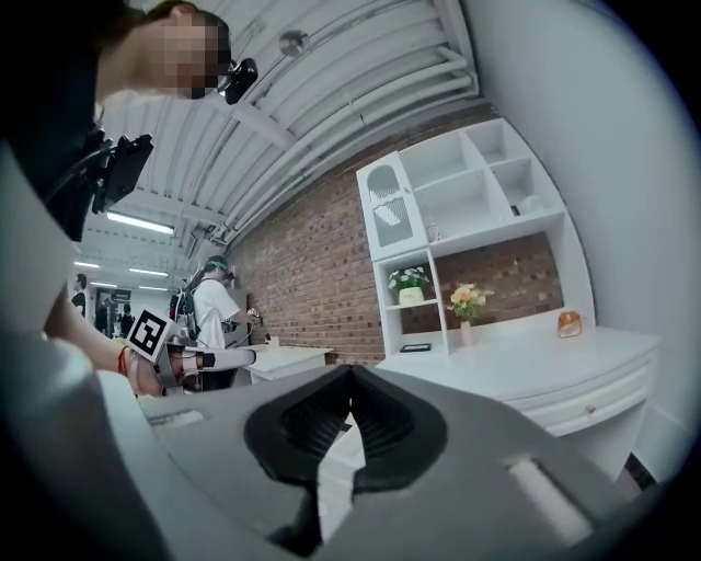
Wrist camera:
How far away from the viewer does the spot at (256,330) sit? Answer in a sentence.
It's 2.02 meters away.
I'd like the distance from the camera to the spot at (269,342). Tell me briefly.
Close to 1.51 meters.
Which of the spot at (239,292) or the spot at (213,271) is the shorter distance from the camera? Tell me briefly.
The spot at (213,271), I think.
